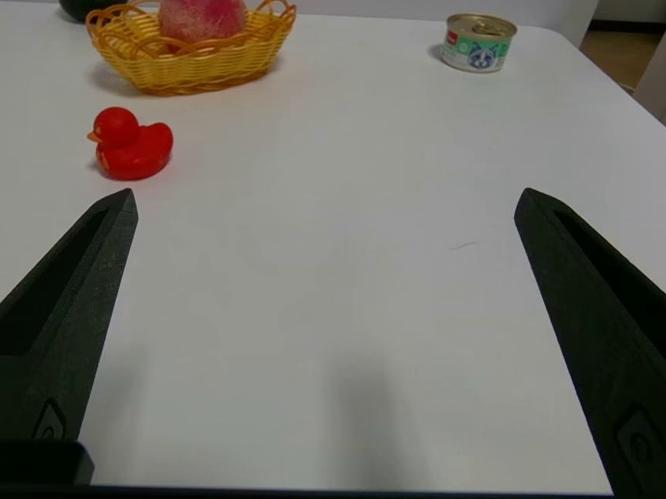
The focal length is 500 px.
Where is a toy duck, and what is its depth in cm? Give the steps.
Pixel: (133, 149)
Edge pixels: (90, 133), (167, 162)
Size in pixels = √((167 − 90)² + (162 − 133)²) = 82 px
Physical size ≈ 5.0 cm
Distance = focal length × physical size ÷ size in pixels = 500 × 5.0 ÷ 82 = 30.5 cm
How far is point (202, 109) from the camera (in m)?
0.407
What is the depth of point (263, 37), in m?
0.412
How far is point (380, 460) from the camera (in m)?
0.189
